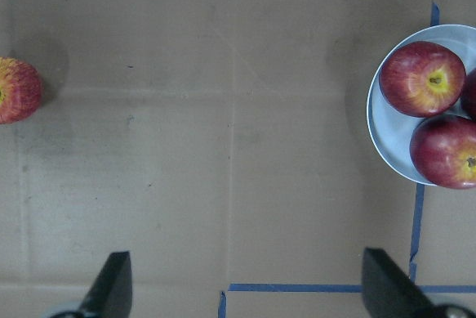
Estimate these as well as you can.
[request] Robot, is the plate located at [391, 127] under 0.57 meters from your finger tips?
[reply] yes
